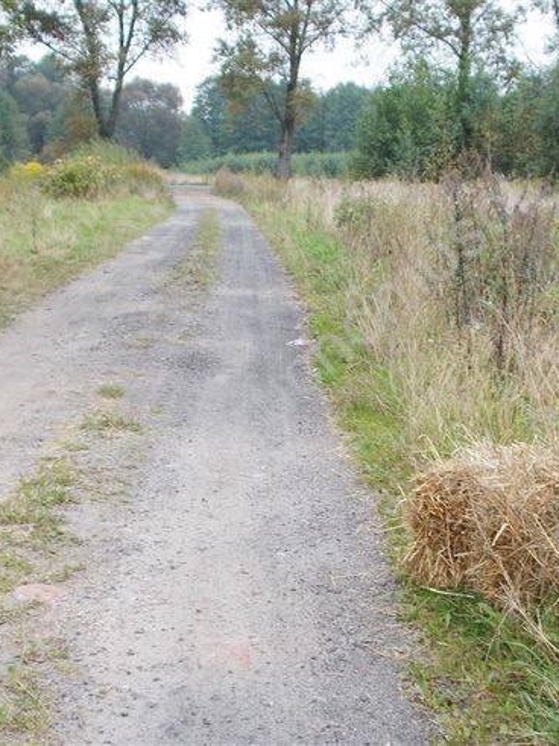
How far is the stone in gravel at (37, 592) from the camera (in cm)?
344.5
